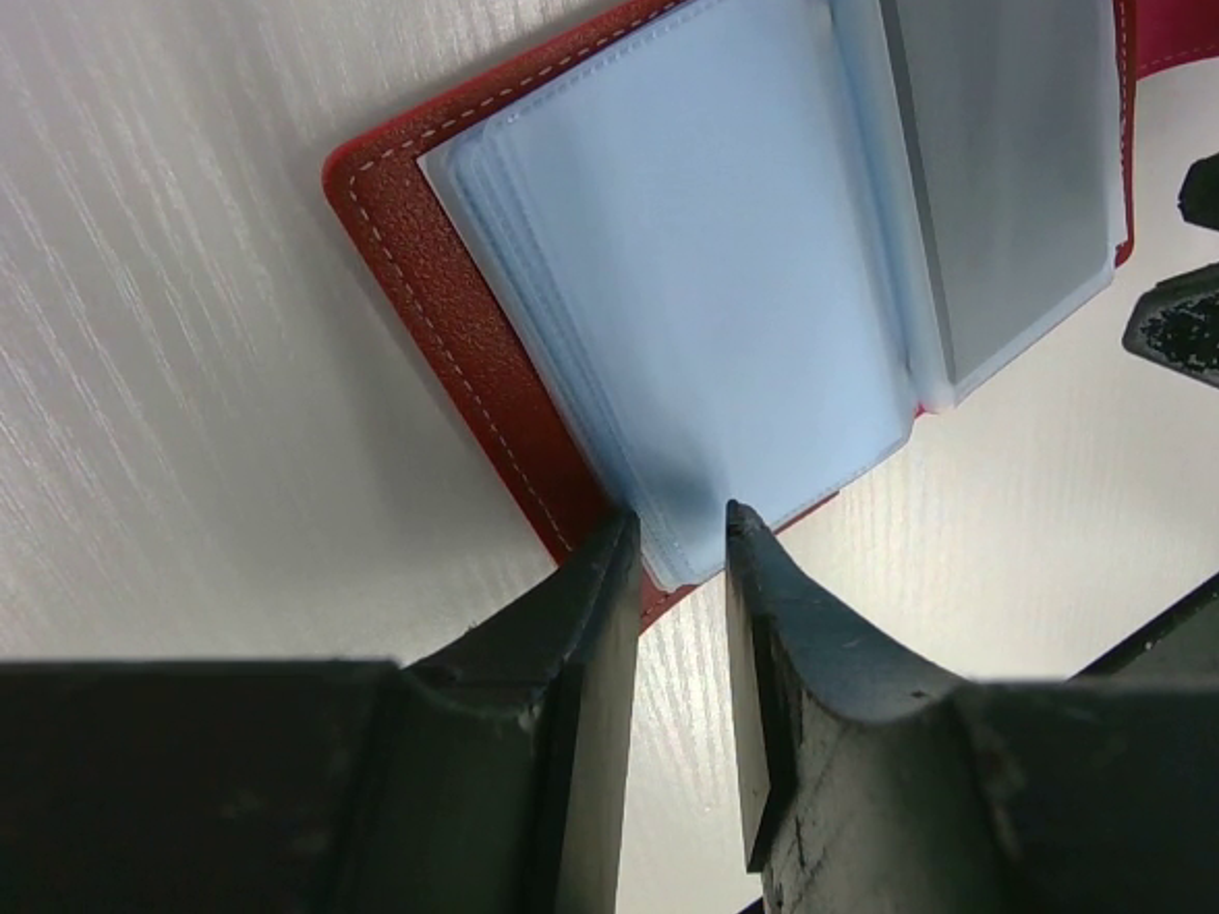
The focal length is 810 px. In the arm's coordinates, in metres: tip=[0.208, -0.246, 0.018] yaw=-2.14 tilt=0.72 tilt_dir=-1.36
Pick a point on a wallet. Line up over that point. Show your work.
Wallet: at (734, 233)
Spot straight below the gripper: (676, 523)
Gap right in the picture ~ 0.012 m
Gap up in the picture ~ 0.052 m
Picture right, in the arm's axes = (cos(yaw), sin(yaw)) = (cos(-2.14), sin(-2.14)) = (-0.539, -0.842)
Picture up, in the arm's axes = (-sin(yaw), cos(yaw)) = (0.842, -0.539)
Move = gap right * picture right + gap up * picture up = 0.012 * (-0.539, -0.842) + 0.052 * (0.842, -0.539) = (0.037, -0.038) m
Goal = tip + move = (0.208, -0.246) + (0.037, -0.038) = (0.245, -0.284) m
Distance to move = sqrt(0.037**2 + (-0.038)**2) = 0.053 m
Already lined up (within 0.02 m)? 0.053 >= 0.02, so no
